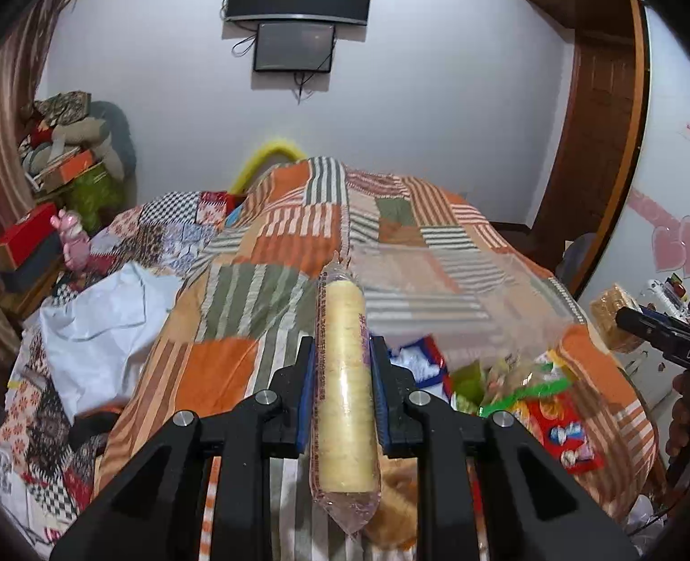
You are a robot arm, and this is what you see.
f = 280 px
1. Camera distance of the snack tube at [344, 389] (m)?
Its depth is about 0.088 m.
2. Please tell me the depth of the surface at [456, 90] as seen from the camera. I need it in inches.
I'd say 51.7 in.
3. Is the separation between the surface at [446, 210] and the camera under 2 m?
yes
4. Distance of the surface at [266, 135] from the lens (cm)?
Its depth is about 131.8 cm.
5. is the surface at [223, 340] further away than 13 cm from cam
yes
